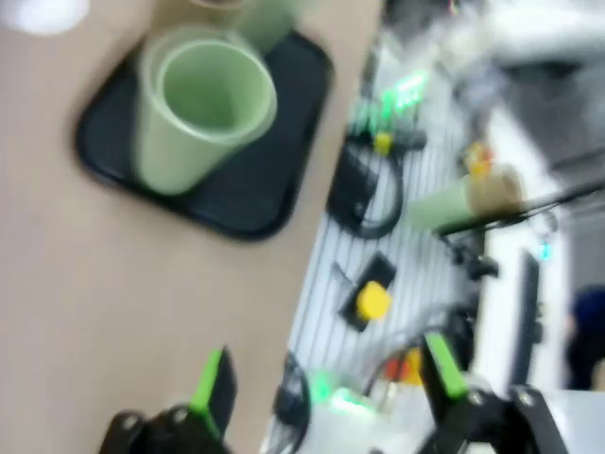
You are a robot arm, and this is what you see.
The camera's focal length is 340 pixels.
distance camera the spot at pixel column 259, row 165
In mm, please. The spot at pixel column 259, row 165 sits 401 millimetres from the camera.
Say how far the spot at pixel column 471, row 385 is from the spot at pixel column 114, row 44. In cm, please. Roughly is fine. The distance of the spot at pixel column 471, row 385 from the spot at pixel column 114, row 44 is about 46 centimetres.
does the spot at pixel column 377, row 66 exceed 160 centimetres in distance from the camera Nope
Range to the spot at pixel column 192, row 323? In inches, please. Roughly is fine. From where the picture was taken, the spot at pixel column 192, row 323 is about 13 inches away.
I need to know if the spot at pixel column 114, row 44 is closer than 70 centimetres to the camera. Yep
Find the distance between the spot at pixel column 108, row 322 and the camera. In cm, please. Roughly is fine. The camera sees the spot at pixel column 108, row 322 at a depth of 29 centimetres.
